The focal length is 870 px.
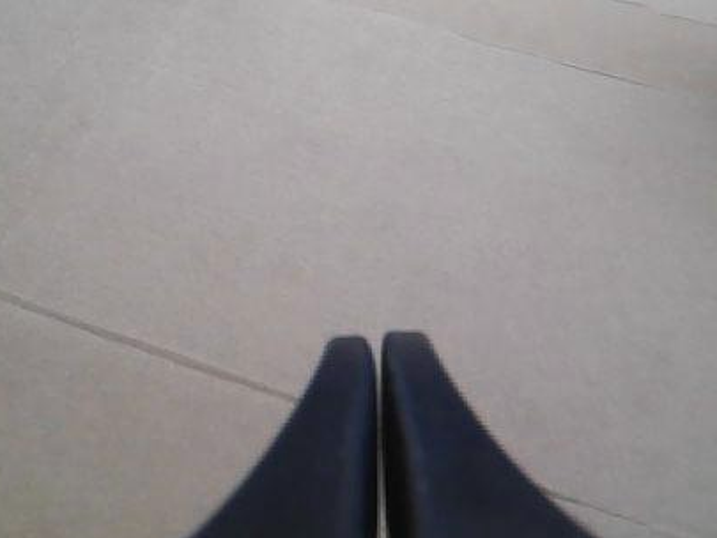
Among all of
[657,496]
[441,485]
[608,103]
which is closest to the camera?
[441,485]

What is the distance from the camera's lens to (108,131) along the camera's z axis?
0.381 meters

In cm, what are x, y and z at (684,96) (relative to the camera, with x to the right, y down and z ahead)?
(16.1, -8.5, 42.6)

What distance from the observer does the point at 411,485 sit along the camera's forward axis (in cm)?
8.3

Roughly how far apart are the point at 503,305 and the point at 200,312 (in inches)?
4.54

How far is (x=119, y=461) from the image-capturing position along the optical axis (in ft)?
0.959

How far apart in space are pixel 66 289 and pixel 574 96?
249 millimetres

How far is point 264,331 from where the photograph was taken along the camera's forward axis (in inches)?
12.87

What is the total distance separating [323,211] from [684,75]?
0.683 ft

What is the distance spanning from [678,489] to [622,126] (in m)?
0.177

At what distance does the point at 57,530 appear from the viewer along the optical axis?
278 millimetres

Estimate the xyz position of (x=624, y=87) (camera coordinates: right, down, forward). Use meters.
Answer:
(0.132, -0.090, 0.427)

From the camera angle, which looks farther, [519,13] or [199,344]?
[519,13]

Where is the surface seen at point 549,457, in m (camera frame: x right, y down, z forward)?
(0.065, 0.063, 0.306)

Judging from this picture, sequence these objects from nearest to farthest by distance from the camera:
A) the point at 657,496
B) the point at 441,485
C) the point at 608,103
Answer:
the point at 441,485 < the point at 657,496 < the point at 608,103

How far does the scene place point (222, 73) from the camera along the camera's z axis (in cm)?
41.1

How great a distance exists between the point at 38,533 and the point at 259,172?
16.3 centimetres

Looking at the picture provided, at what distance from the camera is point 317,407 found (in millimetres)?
97

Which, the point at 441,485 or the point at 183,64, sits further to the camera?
the point at 183,64

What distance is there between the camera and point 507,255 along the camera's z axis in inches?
14.05

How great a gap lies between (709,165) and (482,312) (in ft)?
0.466

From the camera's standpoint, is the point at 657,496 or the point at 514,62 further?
the point at 514,62

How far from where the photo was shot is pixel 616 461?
0.308 meters
